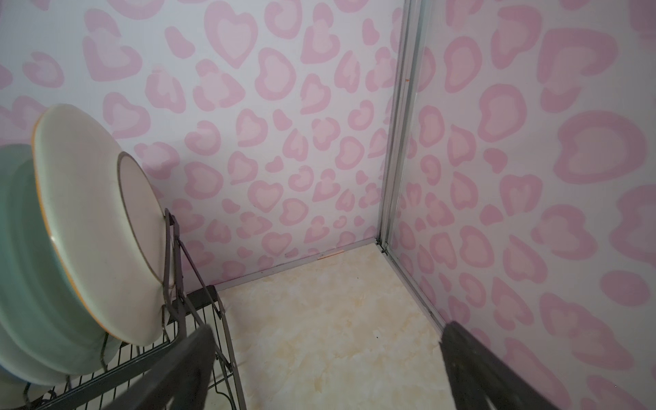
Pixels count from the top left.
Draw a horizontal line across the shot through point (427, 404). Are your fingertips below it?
no
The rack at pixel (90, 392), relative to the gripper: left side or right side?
left
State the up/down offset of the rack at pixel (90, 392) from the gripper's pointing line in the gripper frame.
11.4 cm down
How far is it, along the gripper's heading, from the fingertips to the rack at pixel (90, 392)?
3.8 cm
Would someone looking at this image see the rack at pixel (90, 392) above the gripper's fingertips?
no
